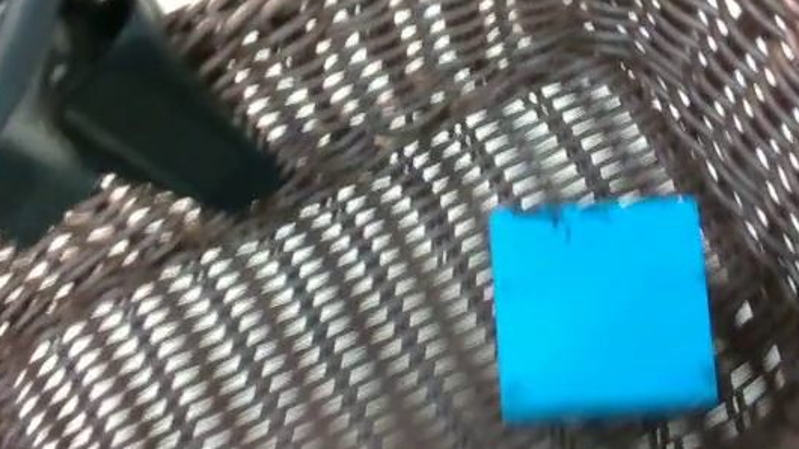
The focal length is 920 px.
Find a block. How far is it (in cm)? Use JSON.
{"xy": [600, 308], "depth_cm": 21.7}
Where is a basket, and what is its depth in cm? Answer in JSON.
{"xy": [255, 392], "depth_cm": 34.4}
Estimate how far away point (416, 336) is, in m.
0.347
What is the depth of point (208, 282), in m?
0.357
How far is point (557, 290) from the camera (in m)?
0.219
